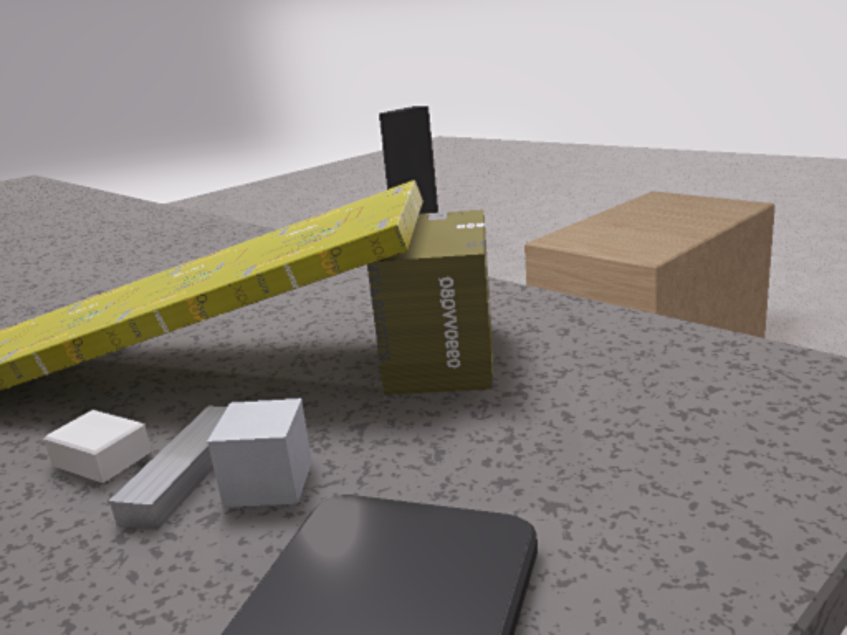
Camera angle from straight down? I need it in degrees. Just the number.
68
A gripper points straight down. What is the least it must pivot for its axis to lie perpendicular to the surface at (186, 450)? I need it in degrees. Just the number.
0
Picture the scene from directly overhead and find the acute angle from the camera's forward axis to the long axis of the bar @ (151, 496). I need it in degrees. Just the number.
17
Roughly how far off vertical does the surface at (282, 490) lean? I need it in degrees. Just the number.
0
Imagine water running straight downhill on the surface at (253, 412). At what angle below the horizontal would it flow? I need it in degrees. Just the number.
0
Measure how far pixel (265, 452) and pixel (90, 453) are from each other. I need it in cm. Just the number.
8
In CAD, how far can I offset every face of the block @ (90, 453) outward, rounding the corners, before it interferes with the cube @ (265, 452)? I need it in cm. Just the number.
4
